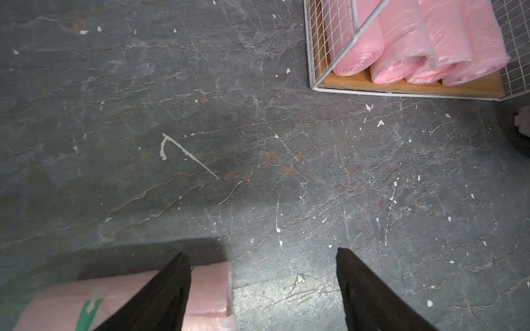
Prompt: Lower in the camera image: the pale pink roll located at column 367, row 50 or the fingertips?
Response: The fingertips.

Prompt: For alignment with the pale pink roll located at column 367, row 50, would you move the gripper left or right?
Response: Right.

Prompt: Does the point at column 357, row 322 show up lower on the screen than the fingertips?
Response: Yes.

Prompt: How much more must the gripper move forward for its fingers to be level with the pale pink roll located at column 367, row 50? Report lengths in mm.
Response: Approx. 146 millimetres.

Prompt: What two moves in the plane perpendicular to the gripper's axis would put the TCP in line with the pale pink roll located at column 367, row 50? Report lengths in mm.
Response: 101 millimetres to the right, 95 millimetres up.

